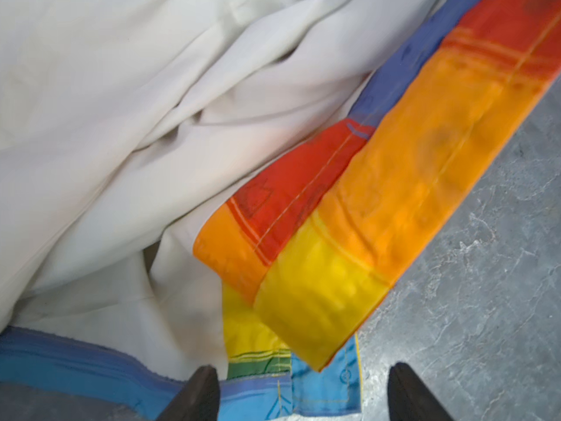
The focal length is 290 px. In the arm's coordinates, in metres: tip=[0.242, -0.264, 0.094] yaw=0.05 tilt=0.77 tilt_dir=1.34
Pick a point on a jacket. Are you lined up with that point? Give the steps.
Jacket: at (57, 118)
Going straight down, the gripper lands at: (258, 349)
Offset right in the image ≈ -0.101 m
Offset up in the image ≈ 0.101 m
Image right, in the arm's axes = (cos(yaw), sin(yaw)) = (cos(0.05), sin(0.05)) = (0.999, 0.050)
Image up, in the arm's axes = (-sin(yaw), cos(yaw)) = (-0.050, 0.999)
Move = offset right · image right + offset up · image up = -0.101 · (0.999, 0.050) + 0.101 · (-0.050, 0.999) = (-0.106, 0.096) m
Target = tip + move = (0.242, -0.264) + (-0.106, 0.096) = (0.136, -0.168) m
Distance to move = √((-0.106)² + 0.096²) = 0.143 m
Lined up (within 0.02 m)? 0.143 ≥ 0.02, so no
